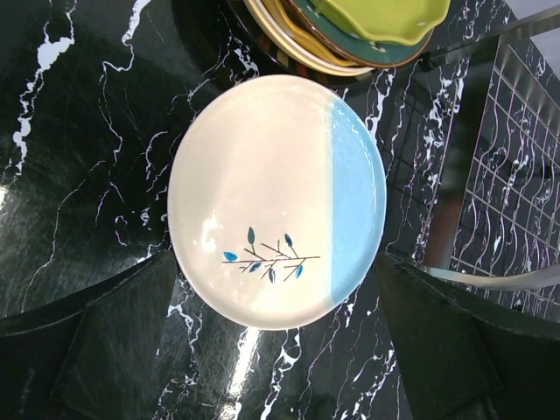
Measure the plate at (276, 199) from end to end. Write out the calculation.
True size ≈ 20.5 cm
Opposite edges: (276, 75), (276, 330)
Apparent size = 330 - 75 = 255 px
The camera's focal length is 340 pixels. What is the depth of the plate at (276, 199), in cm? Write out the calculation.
Distance = focal length · true size / apparent size = 340 · 20.5 / 255 = 27.3 cm
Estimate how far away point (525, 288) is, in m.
0.267
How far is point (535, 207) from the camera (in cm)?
60.3
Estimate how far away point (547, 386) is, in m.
0.057
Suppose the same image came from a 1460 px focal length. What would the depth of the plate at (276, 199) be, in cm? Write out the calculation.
Distance = focal length · true size / apparent size = 1460 · 20.5 / 255 = 117.4 cm
